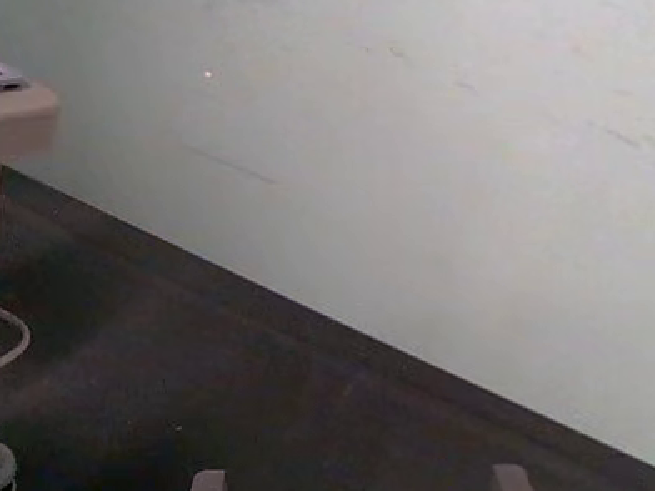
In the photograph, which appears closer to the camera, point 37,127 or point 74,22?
point 37,127

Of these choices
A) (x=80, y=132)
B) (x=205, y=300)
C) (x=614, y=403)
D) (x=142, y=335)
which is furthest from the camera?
(x=80, y=132)

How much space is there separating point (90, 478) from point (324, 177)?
0.494 meters

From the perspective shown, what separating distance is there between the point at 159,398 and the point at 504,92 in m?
0.464

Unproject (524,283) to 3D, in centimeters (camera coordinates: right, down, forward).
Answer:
(20.8, 4.1, 69.8)

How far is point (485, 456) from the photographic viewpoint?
358mm

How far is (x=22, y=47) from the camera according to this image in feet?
2.545

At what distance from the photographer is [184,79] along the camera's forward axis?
0.730 metres

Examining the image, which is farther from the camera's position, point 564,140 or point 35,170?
point 35,170

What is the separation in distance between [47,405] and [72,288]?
0.096 m

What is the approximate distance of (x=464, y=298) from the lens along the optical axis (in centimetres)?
72.4

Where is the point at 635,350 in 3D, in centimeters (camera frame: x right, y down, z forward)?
(32.0, 10.9, 68.5)

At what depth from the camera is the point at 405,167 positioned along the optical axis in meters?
0.693

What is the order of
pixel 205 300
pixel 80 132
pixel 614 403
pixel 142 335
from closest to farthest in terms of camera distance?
pixel 142 335 → pixel 205 300 → pixel 614 403 → pixel 80 132

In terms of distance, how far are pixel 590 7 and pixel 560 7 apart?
26mm

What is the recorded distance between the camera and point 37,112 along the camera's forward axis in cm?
16.3

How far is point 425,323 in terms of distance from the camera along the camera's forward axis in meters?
0.748

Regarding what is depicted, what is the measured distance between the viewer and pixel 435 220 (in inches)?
27.66

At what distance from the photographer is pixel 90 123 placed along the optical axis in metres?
0.785

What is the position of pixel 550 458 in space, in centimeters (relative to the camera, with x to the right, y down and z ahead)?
(12.7, 12.1, 37.4)

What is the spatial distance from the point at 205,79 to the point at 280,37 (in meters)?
0.100

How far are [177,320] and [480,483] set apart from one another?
7.45 inches

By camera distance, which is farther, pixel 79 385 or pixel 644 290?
pixel 644 290
